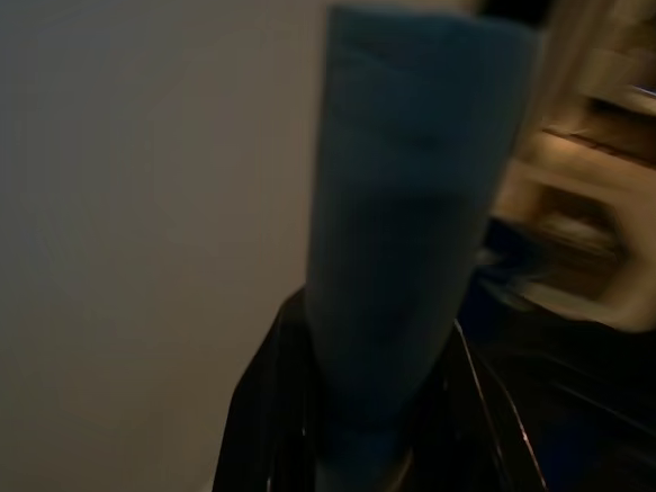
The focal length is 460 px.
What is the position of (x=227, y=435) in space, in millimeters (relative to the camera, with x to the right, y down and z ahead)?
(-14, 26, 64)

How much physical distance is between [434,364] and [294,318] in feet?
0.08

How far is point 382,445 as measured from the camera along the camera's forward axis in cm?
7.7

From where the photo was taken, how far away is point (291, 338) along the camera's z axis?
0.233 feet

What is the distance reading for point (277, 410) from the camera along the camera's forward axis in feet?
0.21

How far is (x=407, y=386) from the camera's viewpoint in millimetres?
70

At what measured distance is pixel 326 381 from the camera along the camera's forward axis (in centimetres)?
7.1

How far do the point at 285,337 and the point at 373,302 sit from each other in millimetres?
17

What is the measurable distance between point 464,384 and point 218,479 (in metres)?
0.04

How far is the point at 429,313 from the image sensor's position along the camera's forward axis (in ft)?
0.21

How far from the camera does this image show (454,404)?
65 millimetres

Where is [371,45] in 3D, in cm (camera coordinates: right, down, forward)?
(0.5, -2.5, 5.7)

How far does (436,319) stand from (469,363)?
0.039 ft

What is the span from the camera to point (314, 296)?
68mm

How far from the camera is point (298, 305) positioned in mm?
79

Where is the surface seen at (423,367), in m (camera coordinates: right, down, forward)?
(0.014, 0.018, 0.069)
